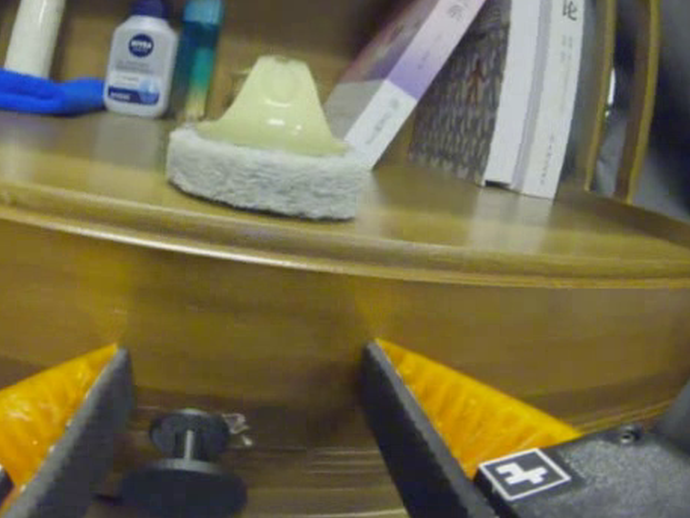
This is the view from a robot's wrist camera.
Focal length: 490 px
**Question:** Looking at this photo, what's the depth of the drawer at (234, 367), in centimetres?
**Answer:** 15

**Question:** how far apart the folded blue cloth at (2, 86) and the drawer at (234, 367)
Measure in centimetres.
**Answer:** 29

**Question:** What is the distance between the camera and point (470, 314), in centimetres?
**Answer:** 16

